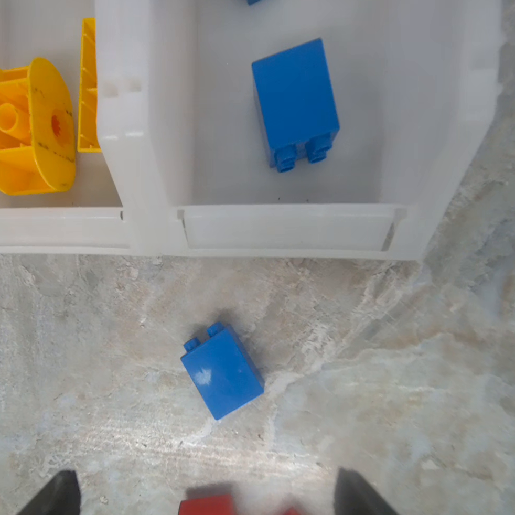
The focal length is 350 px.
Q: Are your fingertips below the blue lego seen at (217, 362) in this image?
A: yes
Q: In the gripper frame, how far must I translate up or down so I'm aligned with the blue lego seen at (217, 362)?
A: 3.2 centimetres down
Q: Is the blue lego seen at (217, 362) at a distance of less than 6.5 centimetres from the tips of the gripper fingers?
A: no
